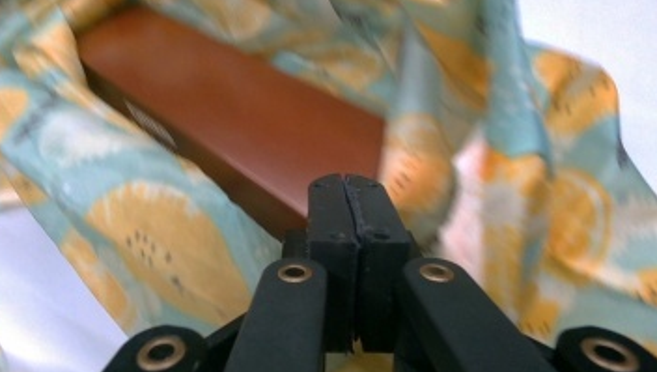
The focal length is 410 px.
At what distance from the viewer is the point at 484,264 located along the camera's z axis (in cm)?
10.1

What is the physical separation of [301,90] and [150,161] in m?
0.067

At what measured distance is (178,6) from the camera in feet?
0.699

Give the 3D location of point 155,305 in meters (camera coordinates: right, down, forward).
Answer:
(-0.047, 0.032, 0.108)

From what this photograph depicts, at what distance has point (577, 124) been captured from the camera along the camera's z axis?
0.519 feet

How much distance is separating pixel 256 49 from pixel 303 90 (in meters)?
0.092

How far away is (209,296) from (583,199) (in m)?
0.133

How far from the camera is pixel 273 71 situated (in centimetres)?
17.1

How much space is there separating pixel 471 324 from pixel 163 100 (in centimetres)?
14.9

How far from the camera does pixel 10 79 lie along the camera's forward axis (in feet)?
0.543

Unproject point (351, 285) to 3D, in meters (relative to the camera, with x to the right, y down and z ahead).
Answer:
(0.004, 0.019, 0.078)

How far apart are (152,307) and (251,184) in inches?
1.74

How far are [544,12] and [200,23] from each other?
22.8 cm

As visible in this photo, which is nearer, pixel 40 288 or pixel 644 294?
pixel 644 294

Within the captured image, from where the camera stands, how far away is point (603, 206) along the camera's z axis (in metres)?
0.147

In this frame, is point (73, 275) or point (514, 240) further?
point (73, 275)

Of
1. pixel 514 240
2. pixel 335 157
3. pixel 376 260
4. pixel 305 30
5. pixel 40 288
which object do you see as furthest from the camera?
pixel 305 30

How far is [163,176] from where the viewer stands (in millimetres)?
118

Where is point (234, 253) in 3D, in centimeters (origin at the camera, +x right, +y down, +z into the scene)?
(-2.5, 1.8, 10.6)

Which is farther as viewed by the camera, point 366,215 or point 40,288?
point 40,288

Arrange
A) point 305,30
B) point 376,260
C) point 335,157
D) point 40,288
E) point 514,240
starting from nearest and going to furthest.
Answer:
point 376,260, point 514,240, point 335,157, point 40,288, point 305,30

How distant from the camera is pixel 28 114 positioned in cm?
14.7

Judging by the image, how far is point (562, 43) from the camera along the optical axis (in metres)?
0.258
